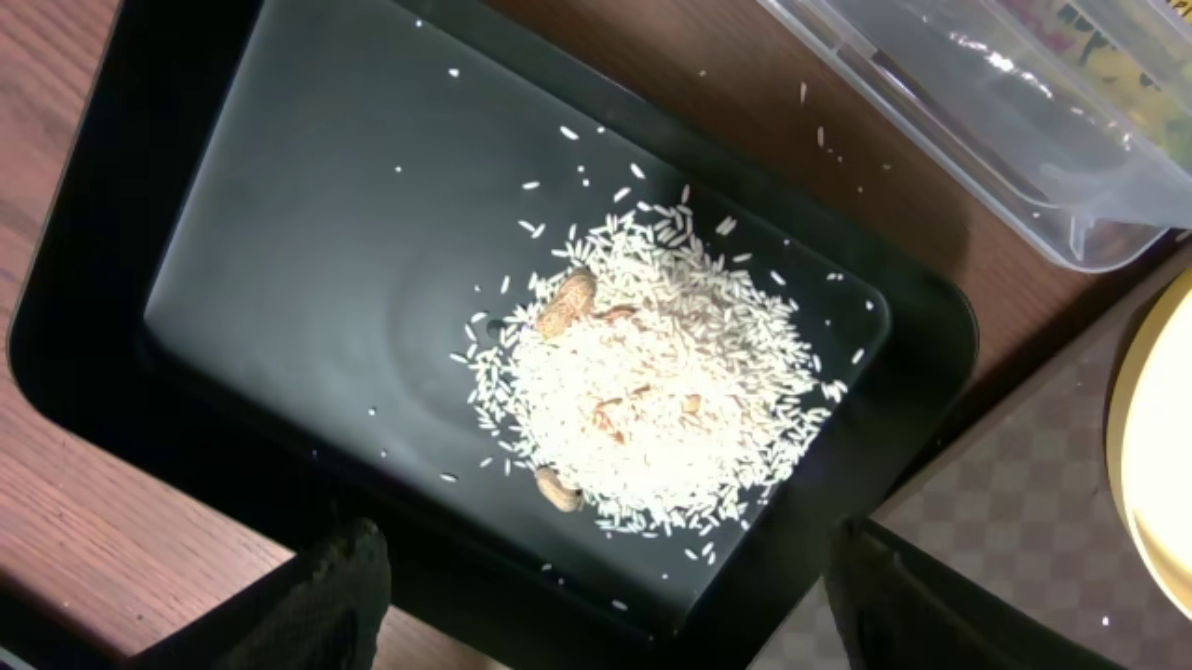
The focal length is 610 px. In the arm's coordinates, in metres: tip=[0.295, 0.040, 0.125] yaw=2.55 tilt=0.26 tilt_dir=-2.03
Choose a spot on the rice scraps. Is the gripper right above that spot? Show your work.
Rice scraps: pixel (641, 402)
Where the gripper would land: (611, 362)
Offset right in the picture ≈ 0.011 m
Offset up in the picture ≈ -0.014 m
Picture right, in the arm's axes = (cos(yaw), sin(yaw)) = (cos(2.55), sin(2.55)) = (-0.830, 0.558)
Picture up, in the arm's axes = (-sin(yaw), cos(yaw)) = (-0.558, -0.830)
Move = offset right · picture right + offset up · picture up = 0.011 · (-0.830, 0.558) + (-0.014) · (-0.558, -0.830) = (-0.001, 0.018) m
Target = tip + move = (0.295, 0.040) + (-0.001, 0.018) = (0.294, 0.058) m
Length of the move = √((-0.001)² + 0.018²) = 0.018 m
Lined up (within 0.02 m)? 0.018 < 0.02, so yes
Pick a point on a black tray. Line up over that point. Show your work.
Black tray: pixel (244, 222)
Where the gripper would land: (611, 362)
Offset right in the picture ≈ -0.138 m
Offset up in the picture ≈ 0.049 m
Picture right, in the arm's axes = (cos(yaw), sin(yaw)) = (cos(2.55), sin(2.55)) = (-0.830, 0.558)
Picture up, in the arm's axes = (-sin(yaw), cos(yaw)) = (-0.558, -0.830)
Move = offset right · picture right + offset up · picture up = -0.138 · (-0.830, 0.558) + 0.049 · (-0.558, -0.830) = (0.087, -0.118) m
Target = tip + move = (0.295, 0.040) + (0.087, -0.118) = (0.382, -0.078) m
Length of the move = √(0.087² + (-0.118)²) = 0.147 m
Lined up already (within 0.02 m)? 0.147 ≥ 0.02, so no
